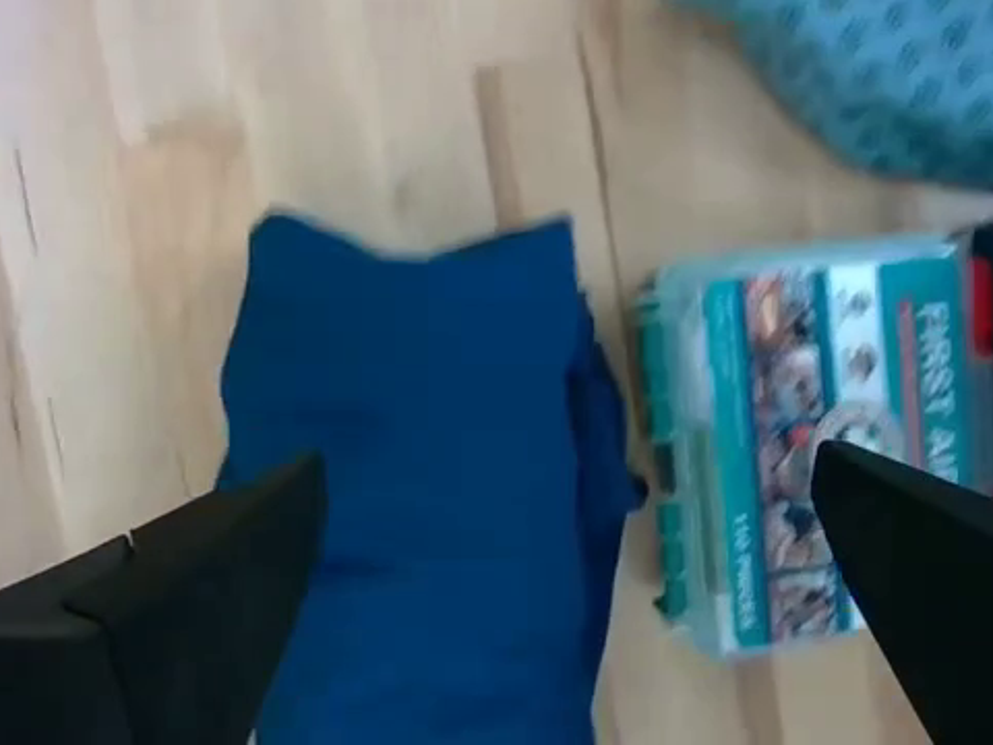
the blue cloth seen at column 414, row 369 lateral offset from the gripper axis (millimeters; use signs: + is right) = -42
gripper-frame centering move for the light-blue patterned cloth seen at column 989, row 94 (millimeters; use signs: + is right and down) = 160, -64
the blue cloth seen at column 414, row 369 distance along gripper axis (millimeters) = 84
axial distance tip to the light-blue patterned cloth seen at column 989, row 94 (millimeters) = 169
